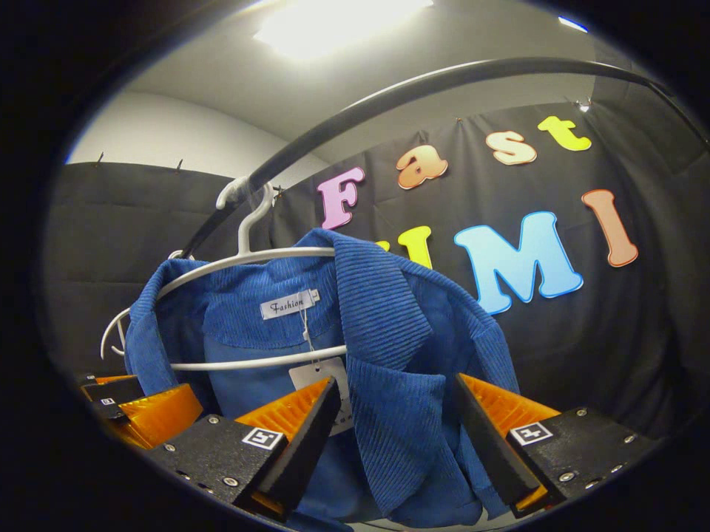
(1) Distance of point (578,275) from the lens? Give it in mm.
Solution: 423
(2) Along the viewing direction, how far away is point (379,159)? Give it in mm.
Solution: 1032
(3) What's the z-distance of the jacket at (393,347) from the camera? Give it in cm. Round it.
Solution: 15
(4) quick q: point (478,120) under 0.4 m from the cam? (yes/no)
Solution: No
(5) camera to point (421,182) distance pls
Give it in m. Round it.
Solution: 0.85
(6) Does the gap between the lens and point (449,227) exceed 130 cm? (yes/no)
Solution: No
